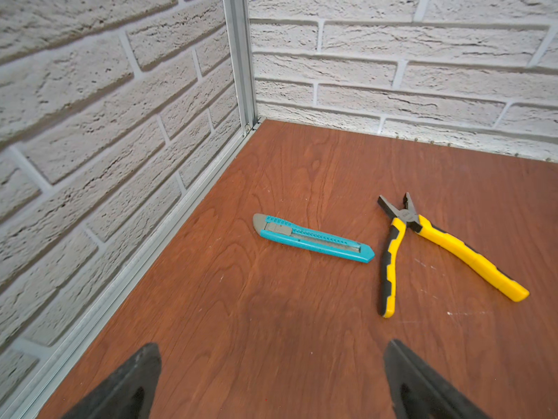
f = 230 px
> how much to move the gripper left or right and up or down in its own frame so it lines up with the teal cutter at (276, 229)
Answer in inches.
right by 0.1, down by 2.6
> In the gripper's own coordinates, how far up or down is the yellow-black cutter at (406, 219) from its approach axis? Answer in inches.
down by 2.1
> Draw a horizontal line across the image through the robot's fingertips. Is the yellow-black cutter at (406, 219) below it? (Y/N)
N.
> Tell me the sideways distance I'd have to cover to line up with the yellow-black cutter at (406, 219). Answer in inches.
right by 6.8
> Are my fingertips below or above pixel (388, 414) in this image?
Above.
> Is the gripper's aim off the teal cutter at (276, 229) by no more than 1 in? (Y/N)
N.
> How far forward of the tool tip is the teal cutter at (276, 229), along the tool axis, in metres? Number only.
0.205
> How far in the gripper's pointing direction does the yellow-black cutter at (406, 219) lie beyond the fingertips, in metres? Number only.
0.208
